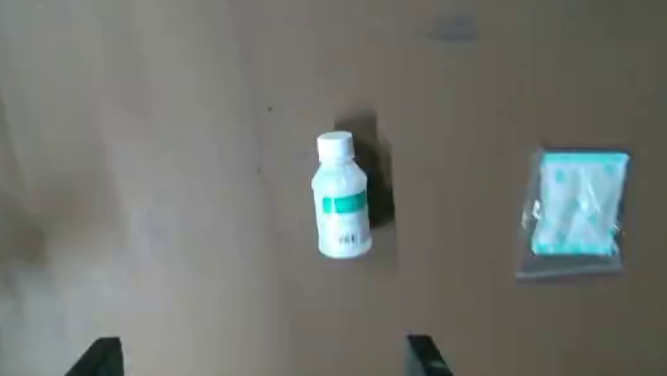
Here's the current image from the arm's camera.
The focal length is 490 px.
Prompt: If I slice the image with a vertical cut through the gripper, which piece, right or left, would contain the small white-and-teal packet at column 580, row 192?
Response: right

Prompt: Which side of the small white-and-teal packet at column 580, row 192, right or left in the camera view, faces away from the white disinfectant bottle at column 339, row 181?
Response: right

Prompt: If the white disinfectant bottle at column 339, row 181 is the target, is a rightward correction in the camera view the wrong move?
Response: no

